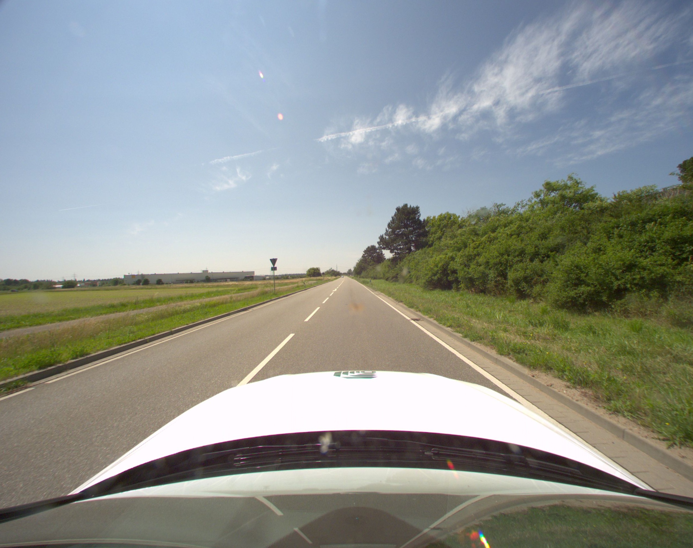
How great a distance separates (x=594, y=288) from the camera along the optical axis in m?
7.80

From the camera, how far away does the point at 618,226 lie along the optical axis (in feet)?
29.8

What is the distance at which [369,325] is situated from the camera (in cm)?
795

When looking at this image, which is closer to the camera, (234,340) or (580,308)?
(234,340)

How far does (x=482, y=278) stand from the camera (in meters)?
13.9

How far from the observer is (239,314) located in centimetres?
1292

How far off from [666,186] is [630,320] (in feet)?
23.8

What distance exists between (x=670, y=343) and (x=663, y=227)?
5.14 metres

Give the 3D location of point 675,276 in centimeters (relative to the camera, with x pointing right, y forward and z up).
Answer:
(836, 669, -11)

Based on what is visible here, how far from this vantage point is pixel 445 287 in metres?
19.7

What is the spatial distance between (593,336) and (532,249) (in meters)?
7.68

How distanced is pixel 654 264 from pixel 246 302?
60.1 feet

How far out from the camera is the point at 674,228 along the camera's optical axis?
24.3ft

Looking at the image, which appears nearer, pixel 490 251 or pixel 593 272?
pixel 593 272

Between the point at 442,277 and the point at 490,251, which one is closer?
the point at 490,251

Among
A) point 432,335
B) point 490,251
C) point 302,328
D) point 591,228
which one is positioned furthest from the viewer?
point 490,251

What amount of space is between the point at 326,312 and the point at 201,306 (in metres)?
7.14

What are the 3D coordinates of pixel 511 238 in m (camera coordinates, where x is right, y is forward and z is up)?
(9.50, 15.34, 2.01)

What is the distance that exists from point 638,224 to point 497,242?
6.33 meters

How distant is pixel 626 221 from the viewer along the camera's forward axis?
873 cm

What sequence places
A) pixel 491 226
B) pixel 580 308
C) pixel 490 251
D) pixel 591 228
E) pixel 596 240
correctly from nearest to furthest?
pixel 580 308, pixel 596 240, pixel 591 228, pixel 490 251, pixel 491 226

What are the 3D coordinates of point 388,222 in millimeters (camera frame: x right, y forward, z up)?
(6600, 45860, 8696)

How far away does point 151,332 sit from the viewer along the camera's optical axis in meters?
7.89
